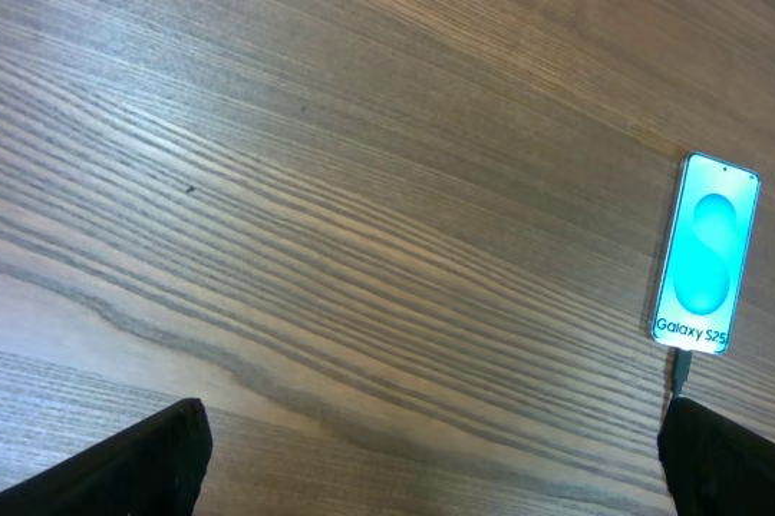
Question: Looking at this picture, how long is the phone? Tell me briefly.
Answer: 146 millimetres or so.

Question: Tell me the distance between the camera and the phone. Tell me briefly.
Answer: Depth: 354 millimetres.

